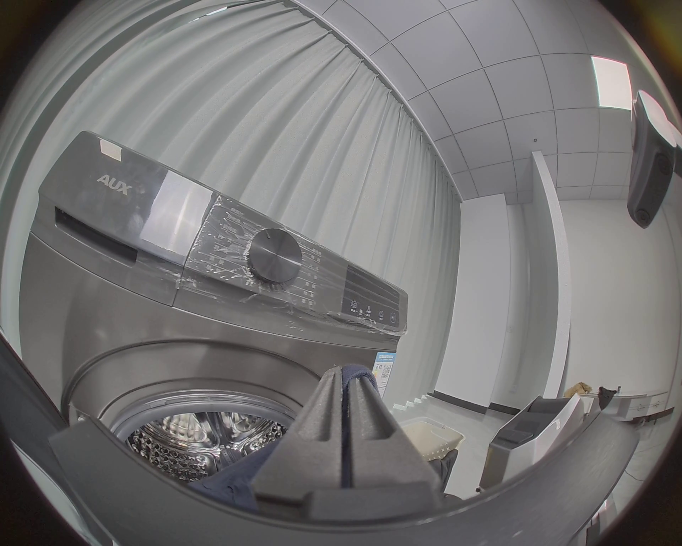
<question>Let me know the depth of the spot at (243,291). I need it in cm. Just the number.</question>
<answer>17.0</answer>
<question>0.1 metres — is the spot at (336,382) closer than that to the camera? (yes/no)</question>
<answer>Yes</answer>
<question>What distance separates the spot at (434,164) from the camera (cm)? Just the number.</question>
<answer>190.9</answer>
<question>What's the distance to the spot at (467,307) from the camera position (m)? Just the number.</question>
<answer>2.018</answer>
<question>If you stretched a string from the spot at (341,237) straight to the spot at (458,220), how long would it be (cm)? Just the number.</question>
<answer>229.8</answer>
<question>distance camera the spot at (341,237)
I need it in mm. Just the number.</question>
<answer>979</answer>
